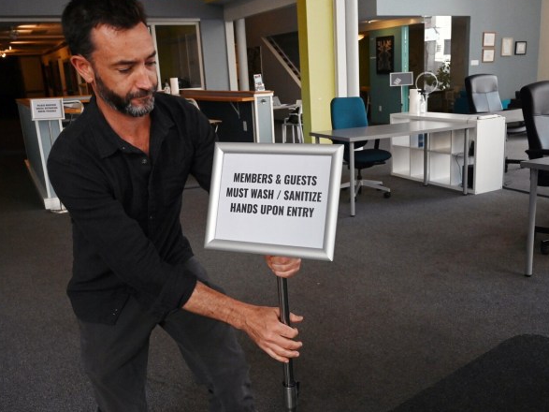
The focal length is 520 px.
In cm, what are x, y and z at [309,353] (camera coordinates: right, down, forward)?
(16, 69, 246)

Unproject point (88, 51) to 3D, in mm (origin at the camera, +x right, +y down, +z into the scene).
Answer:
(-447, -370, 1284)

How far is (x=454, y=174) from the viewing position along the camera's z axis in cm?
555

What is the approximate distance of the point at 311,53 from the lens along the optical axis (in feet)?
24.4

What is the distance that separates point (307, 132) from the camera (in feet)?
25.8

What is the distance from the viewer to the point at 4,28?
1213cm

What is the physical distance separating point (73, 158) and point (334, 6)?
269 inches

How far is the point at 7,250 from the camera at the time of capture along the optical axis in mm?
4347

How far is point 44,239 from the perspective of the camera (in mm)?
4578

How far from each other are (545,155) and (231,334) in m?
3.18

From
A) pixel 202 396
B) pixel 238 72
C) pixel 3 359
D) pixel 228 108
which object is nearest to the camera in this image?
pixel 202 396

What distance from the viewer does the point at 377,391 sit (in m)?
2.13

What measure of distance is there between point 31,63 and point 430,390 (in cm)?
2526

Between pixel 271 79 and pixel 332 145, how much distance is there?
13.3m

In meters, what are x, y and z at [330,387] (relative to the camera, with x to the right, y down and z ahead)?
(0.24, 0.76, 2.19)

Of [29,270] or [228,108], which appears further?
[228,108]

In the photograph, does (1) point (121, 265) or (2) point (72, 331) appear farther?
(2) point (72, 331)

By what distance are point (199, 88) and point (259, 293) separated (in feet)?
30.3

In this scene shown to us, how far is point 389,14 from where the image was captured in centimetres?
891

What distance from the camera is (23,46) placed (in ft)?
58.4

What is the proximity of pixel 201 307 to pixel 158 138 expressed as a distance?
485 millimetres

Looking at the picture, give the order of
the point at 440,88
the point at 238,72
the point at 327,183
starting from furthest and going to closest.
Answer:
the point at 238,72
the point at 440,88
the point at 327,183

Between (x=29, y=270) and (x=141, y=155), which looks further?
(x=29, y=270)
